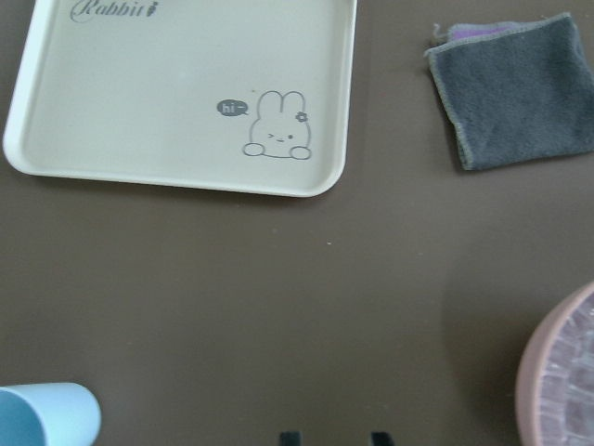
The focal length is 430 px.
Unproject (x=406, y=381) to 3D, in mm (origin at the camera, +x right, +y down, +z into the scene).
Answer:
(85, 124, 333)

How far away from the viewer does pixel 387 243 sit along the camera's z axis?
355 millimetres

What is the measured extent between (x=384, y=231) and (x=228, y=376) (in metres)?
0.173

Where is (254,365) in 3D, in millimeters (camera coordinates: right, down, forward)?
(-35, 115, 344)

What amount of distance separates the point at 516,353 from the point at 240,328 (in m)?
0.217

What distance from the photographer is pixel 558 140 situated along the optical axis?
34.7 cm

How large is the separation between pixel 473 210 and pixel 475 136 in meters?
0.061

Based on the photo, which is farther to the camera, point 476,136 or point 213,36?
point 213,36

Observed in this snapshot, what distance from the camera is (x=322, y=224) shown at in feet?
1.189

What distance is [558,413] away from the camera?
0.853 feet

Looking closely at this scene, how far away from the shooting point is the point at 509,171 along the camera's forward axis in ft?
1.180

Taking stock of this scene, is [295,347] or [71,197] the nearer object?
[295,347]

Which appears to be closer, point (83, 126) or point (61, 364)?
point (61, 364)

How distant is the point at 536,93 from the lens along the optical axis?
1.183 feet

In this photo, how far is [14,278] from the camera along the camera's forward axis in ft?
1.226

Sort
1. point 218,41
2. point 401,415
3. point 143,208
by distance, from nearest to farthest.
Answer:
point 401,415, point 143,208, point 218,41

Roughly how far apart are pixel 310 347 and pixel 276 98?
0.714ft

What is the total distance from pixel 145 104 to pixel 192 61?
0.059 meters

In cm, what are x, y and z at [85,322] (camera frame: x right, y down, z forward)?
(-17.9, 8.5, 36.1)

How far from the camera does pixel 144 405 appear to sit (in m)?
0.345

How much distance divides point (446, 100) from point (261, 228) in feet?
0.631

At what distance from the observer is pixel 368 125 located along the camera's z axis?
0.376 metres

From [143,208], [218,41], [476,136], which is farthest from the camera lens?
[218,41]
